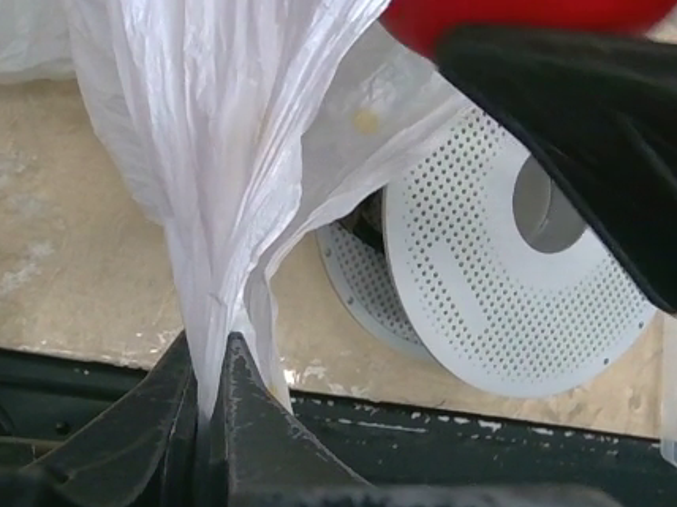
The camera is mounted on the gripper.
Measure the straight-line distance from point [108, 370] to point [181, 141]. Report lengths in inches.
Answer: about 8.8 in
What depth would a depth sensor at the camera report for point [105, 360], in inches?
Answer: about 12.1 in
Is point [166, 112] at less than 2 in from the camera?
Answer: no
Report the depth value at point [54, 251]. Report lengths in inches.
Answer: about 11.3 in
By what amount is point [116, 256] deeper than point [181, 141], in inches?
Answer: about 7.5 in
